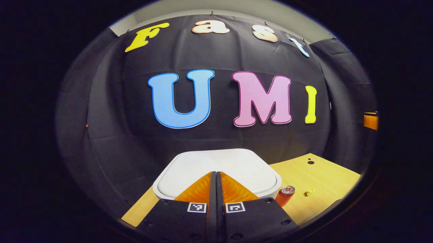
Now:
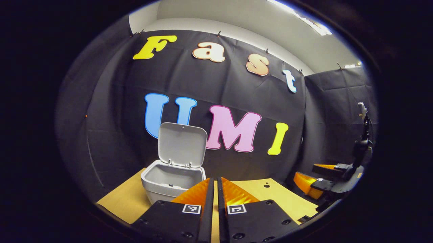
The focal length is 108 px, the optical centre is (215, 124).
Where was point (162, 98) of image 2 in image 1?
[170, 77]
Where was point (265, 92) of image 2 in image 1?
[283, 56]
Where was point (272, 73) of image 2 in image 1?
[282, 40]
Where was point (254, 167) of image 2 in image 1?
[295, 142]
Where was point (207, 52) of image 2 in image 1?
[208, 27]
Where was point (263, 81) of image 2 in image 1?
[276, 46]
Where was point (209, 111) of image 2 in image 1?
[233, 79]
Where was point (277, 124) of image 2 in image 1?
[306, 87]
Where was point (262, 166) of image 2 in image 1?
[301, 139]
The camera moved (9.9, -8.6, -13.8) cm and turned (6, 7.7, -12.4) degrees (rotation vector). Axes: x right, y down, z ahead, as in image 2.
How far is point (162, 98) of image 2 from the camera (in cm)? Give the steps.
Match in image 1: (170, 77)
Lens distortion: too large to triangulate
Estimated depth ≈ 58.4 cm
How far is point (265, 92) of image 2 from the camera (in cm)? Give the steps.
Match in image 1: (283, 56)
Lens distortion: too large to triangulate
Estimated depth ≈ 71.0 cm
